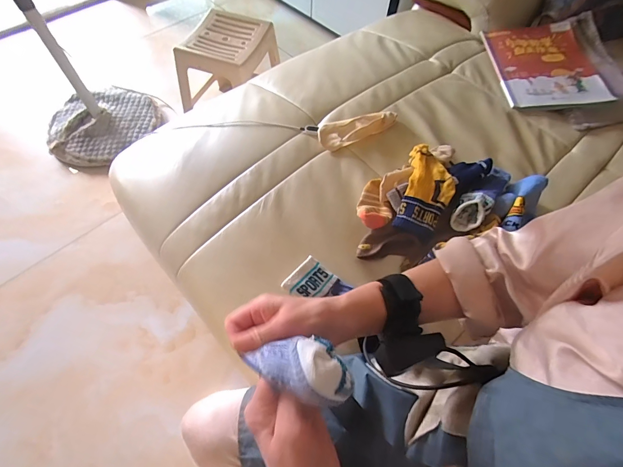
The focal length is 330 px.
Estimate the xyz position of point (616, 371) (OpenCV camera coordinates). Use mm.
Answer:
(180, 82, 197)

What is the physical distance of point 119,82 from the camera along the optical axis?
1.30 meters

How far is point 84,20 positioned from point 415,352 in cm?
171.3

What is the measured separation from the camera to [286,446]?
9.56 inches

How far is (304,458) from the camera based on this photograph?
0.781ft

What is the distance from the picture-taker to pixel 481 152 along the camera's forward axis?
65.8cm

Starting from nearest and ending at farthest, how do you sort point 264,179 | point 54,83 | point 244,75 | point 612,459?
point 612,459 < point 264,179 < point 244,75 < point 54,83

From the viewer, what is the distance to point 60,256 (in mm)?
960

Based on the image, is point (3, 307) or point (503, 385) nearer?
point (503, 385)

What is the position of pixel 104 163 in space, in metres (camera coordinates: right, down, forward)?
(-0.674, -0.230, 1.087)

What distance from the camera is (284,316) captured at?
1.024 feet

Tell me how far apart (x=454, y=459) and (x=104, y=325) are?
90.1cm

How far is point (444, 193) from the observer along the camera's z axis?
524mm

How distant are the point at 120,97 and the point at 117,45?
0.35 metres

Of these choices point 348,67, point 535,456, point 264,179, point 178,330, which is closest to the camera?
point 535,456

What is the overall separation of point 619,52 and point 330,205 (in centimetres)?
77.9

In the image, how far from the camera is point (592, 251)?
26.2cm

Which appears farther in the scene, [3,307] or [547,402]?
[3,307]

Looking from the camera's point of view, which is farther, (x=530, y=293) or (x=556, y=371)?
(x=530, y=293)

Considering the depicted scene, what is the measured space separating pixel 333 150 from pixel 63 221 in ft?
2.85

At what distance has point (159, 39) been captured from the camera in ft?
4.52

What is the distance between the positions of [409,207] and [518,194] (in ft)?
0.62

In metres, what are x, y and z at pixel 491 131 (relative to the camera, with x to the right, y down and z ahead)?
(0.362, -0.206, 0.669)
